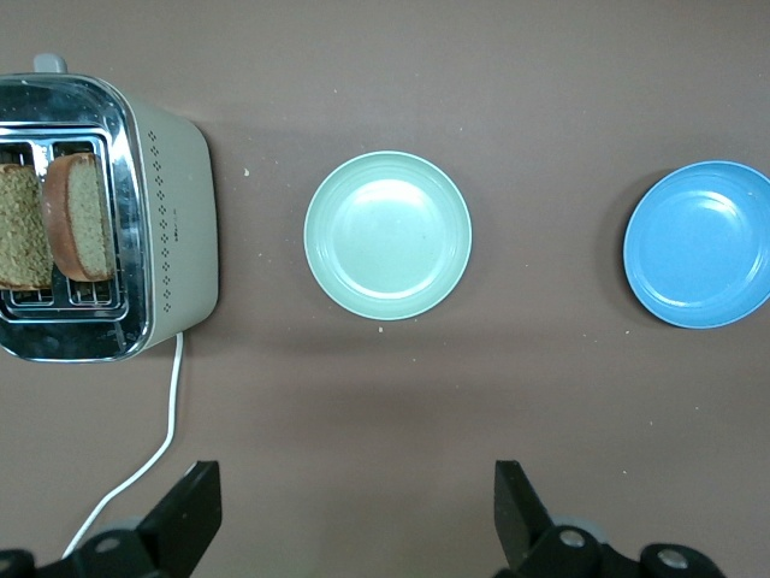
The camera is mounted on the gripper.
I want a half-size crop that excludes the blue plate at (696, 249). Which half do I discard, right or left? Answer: Right.
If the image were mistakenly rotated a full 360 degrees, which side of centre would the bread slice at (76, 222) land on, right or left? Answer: Left.
